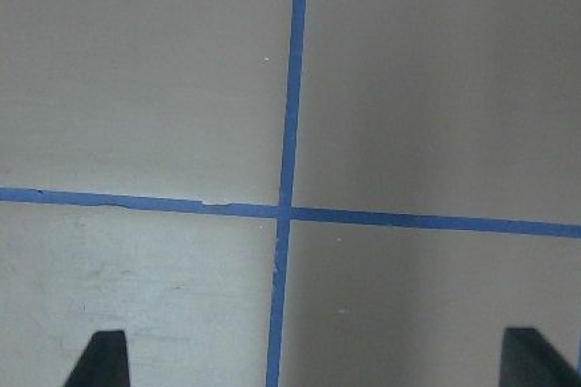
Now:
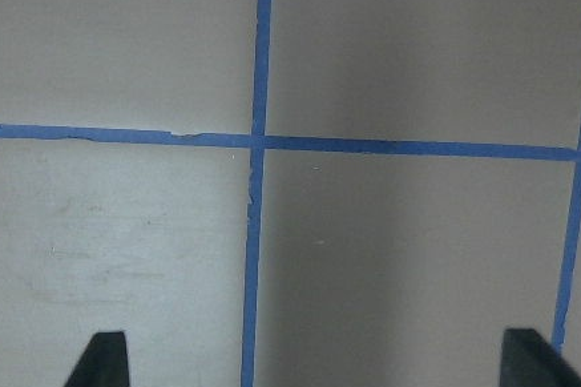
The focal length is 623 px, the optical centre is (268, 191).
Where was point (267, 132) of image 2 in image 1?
[294, 204]
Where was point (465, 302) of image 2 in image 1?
[485, 375]
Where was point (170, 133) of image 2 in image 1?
[202, 203]
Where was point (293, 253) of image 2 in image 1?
[315, 321]
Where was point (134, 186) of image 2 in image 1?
[165, 252]
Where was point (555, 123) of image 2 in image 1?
[571, 201]
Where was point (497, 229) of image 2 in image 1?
[516, 303]
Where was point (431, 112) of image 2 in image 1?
[451, 188]
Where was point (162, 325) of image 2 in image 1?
out of view
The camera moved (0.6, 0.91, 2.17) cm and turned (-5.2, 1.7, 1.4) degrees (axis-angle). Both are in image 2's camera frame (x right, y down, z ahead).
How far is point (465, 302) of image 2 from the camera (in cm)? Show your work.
In image 1: (485, 375)
Lens distortion: small
Corrected for the turn = (485, 375) rotated by (5.2, -1.7, -1.4) degrees = (464, 309)
Parallax in y = 309 - 302 = 7 px, too small to triangulate
Depth ≈ 47.7 cm
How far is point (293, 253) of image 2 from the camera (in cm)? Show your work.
In image 1: (315, 321)
Lens distortion: small
Corrected for the turn = (315, 321) rotated by (5.2, -1.7, -1.4) degrees = (298, 262)
Parallax in y = 262 - 253 = 9 px, too small to triangulate
Depth ≈ 46.9 cm
